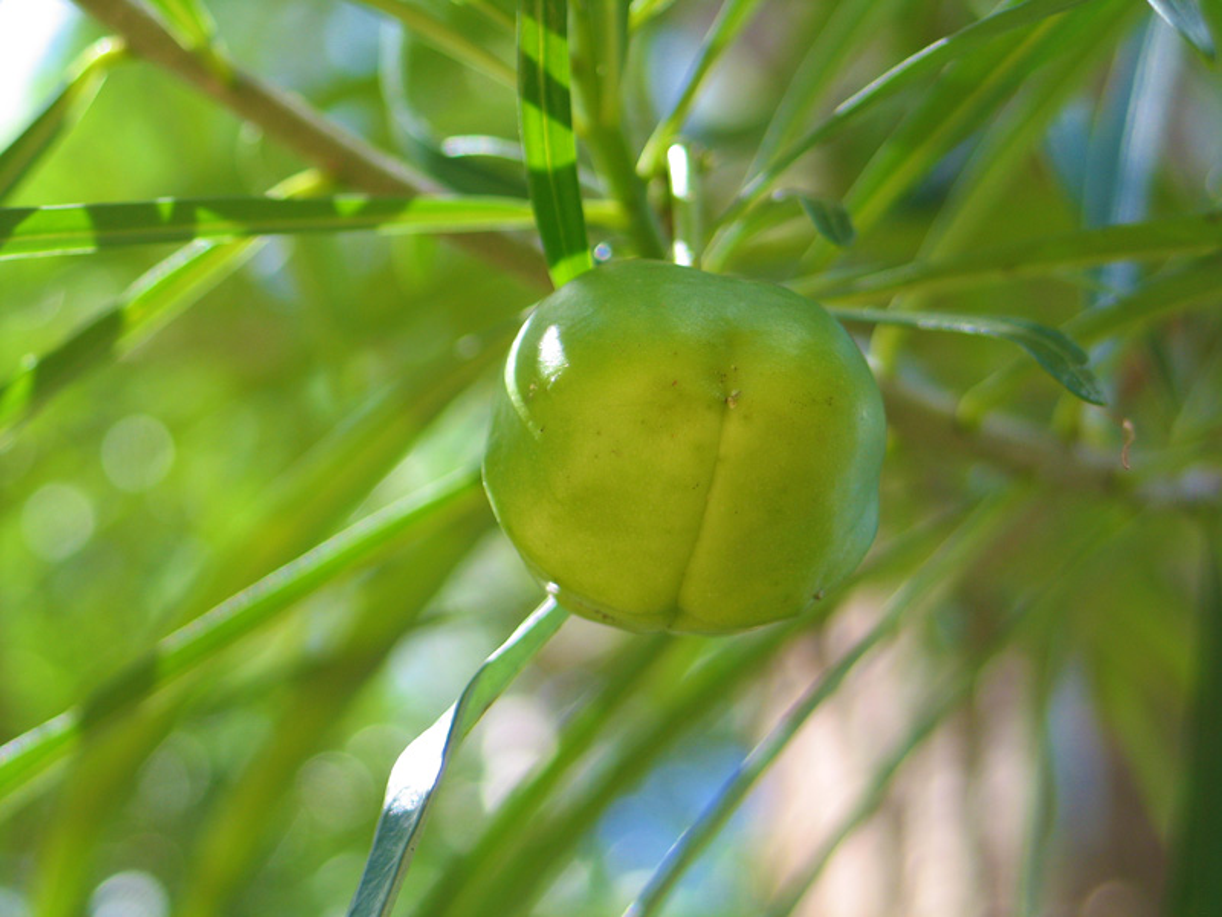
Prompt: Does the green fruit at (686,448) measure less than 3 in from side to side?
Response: yep

